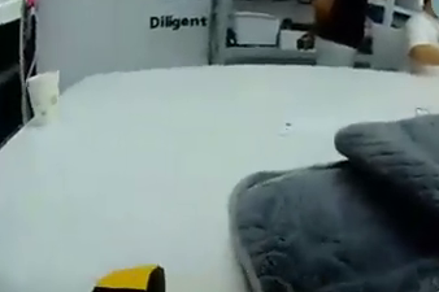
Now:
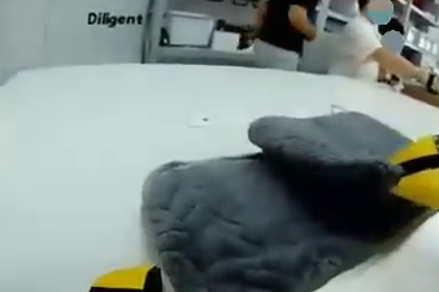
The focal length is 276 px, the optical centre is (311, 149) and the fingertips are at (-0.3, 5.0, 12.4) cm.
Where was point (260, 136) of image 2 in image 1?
[349, 145]
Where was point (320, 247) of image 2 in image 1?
[419, 267]
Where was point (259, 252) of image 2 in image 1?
[360, 274]
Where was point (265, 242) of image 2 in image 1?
[365, 262]
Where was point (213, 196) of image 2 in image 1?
[309, 211]
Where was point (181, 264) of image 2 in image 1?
[282, 289]
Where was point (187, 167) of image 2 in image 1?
[278, 179]
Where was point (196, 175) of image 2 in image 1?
[290, 189]
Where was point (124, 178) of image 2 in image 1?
[207, 191]
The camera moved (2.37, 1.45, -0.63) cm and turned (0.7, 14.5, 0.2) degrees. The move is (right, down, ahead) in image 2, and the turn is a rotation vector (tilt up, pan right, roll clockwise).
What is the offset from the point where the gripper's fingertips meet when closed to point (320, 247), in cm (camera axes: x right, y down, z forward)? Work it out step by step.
Same point in image 1: (419, 267)
Lens distortion: too large to triangulate
Depth ≈ 18.9 cm
Right of the camera ≈ 0.6 cm
Down from the camera ≈ 7.0 cm
Offset = (right, down, depth) − fingertips = (0.6, 7.0, 18.9) − (-0.3, 5.0, 12.4) = (0.9, 2.0, 6.5) cm
Is that point where the fingertips would close? no
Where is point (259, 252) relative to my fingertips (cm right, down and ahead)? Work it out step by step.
Same point in image 1: (360, 274)
Lens distortion: too large to triangulate
Depth ≈ 16.9 cm
Right of the camera ≈ -3.4 cm
Down from the camera ≈ 6.7 cm
Offset = (right, down, depth) − fingertips = (-3.4, 6.7, 16.9) − (-0.3, 5.0, 12.4) = (-3.1, 1.7, 4.5) cm
Is that point where the fingertips would close? no
